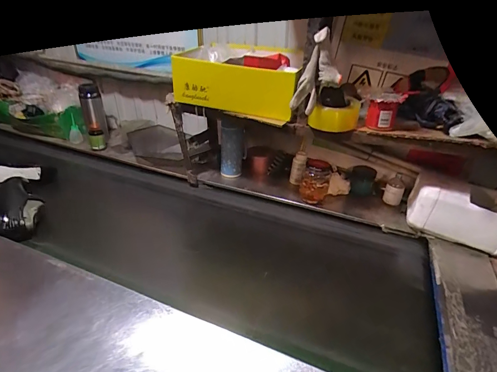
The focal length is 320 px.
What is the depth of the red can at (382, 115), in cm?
73.2
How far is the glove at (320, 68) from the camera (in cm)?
69.3
